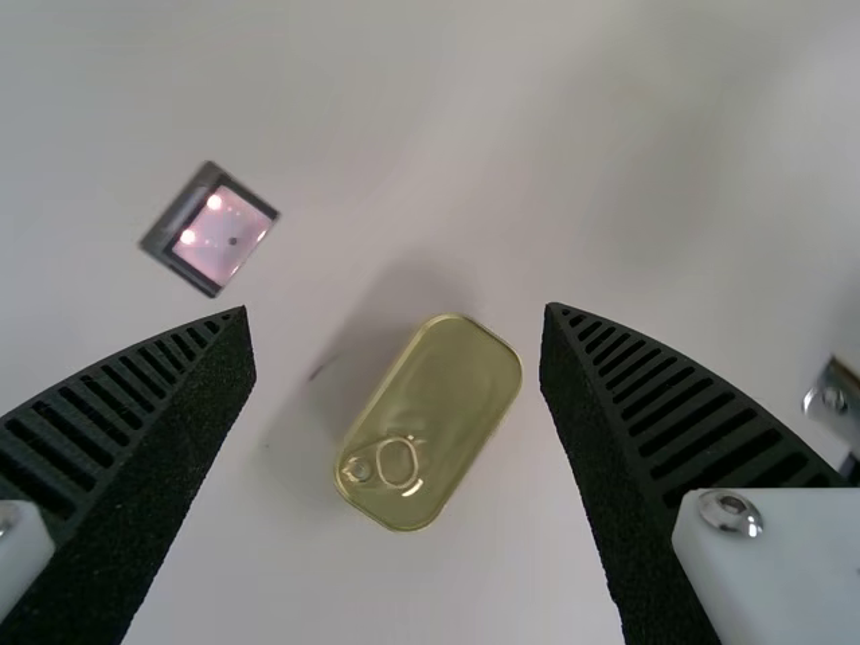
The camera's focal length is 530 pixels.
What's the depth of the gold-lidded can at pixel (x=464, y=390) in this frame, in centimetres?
roughly 25.8 centimetres
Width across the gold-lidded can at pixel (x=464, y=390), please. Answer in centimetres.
roughly 6.0 centimetres
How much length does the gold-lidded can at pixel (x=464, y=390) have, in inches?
roughly 4.2 inches
